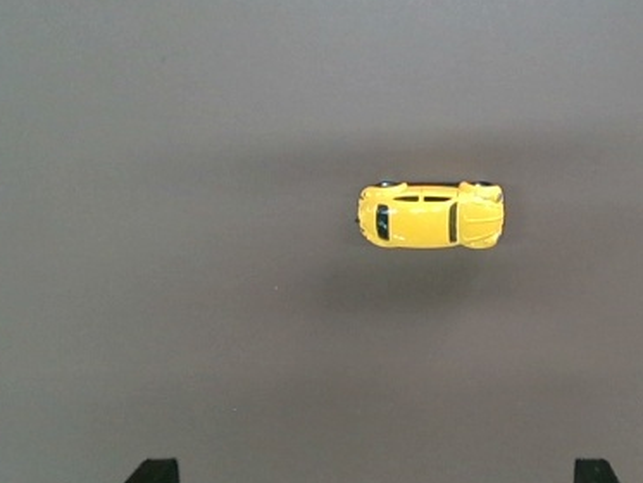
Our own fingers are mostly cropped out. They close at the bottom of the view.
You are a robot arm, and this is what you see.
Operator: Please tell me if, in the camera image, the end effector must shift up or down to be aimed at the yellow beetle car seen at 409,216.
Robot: Up
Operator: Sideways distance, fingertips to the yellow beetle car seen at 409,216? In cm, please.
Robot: 0.2 cm right
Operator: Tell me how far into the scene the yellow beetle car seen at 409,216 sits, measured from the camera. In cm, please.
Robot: 46.5 cm
